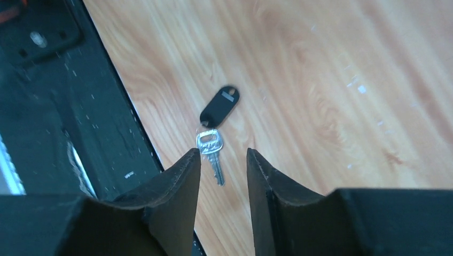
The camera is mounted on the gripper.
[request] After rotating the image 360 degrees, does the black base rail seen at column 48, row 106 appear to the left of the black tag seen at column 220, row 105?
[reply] yes
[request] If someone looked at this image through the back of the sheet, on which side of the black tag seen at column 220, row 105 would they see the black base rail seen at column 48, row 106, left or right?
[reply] right
